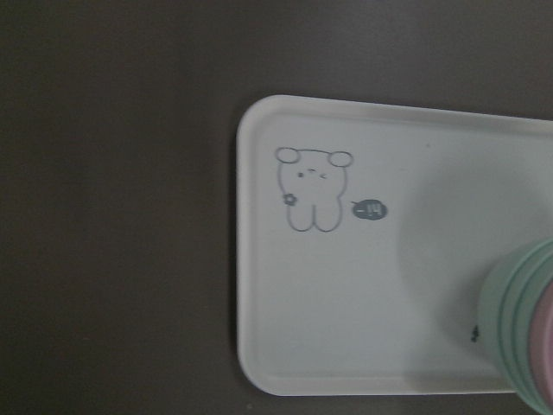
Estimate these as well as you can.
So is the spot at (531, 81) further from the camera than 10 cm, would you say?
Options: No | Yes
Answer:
Yes
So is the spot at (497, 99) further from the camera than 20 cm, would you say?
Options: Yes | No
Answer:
Yes
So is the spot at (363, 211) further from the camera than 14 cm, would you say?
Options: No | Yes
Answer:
Yes
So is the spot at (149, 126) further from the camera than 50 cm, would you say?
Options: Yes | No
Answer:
No
